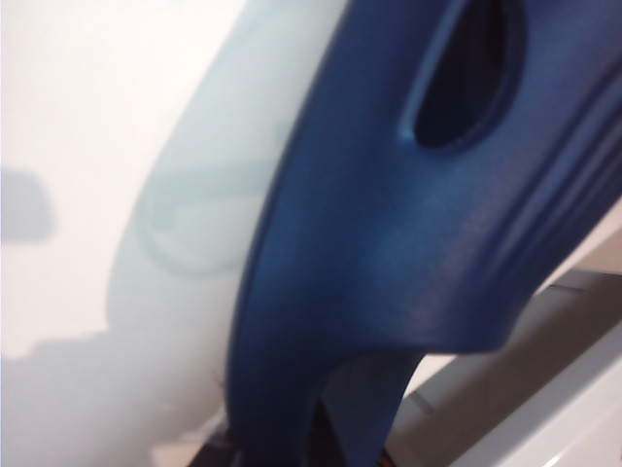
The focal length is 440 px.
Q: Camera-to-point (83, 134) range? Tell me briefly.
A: 159mm.
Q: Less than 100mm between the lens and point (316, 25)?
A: no
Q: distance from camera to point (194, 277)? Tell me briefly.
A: Roughly 176mm.
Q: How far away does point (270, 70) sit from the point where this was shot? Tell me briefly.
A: The camera is 170mm from point (270, 70).
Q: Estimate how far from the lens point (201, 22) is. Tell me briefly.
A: 164mm or so.
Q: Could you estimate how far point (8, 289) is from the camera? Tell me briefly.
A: Roughly 158mm.
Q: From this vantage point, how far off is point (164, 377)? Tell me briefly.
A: Depth: 178mm.
